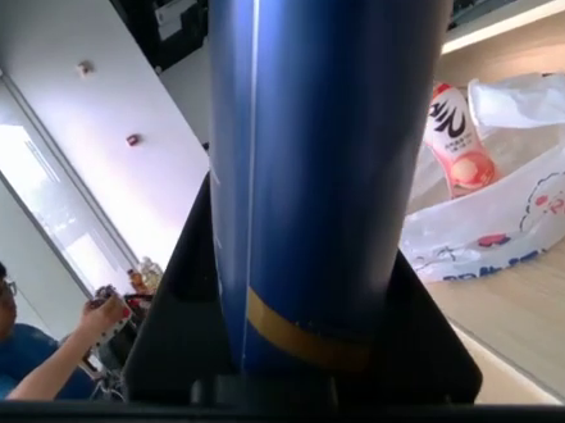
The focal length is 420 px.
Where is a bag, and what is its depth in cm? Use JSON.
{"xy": [472, 235], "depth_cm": 42.1}
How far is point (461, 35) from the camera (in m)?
0.775
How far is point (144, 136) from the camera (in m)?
3.842
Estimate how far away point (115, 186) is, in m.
3.848
